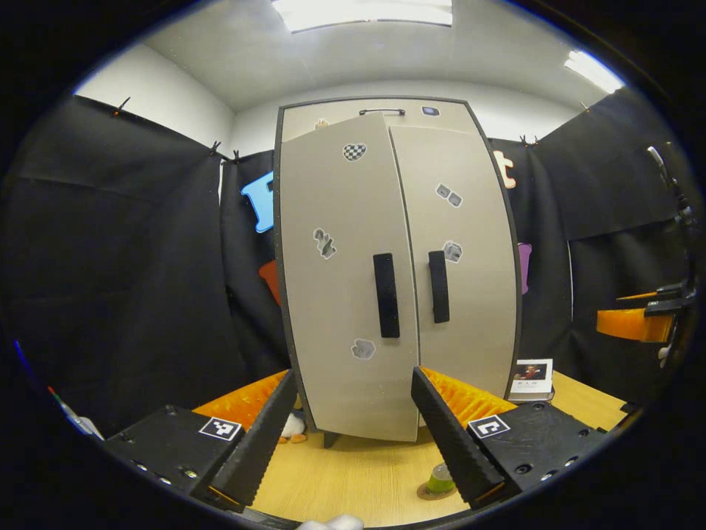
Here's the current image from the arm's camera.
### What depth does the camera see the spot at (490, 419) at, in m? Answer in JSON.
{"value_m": 0.061}

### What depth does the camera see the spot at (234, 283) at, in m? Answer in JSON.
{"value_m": 1.050}

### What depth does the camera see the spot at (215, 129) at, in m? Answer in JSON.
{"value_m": 1.256}

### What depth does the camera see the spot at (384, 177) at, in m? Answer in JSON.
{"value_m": 0.387}

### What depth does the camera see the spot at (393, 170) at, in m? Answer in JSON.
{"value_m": 0.381}

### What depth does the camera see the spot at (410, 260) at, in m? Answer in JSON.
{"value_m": 0.379}

